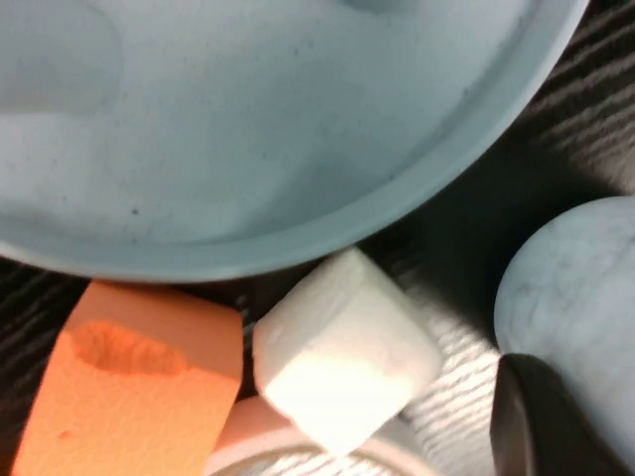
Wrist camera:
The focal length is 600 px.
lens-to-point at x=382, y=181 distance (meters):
0.16
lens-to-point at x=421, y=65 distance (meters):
0.16
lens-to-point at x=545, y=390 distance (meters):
0.10
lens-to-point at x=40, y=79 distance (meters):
0.14
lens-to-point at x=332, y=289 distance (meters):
0.14
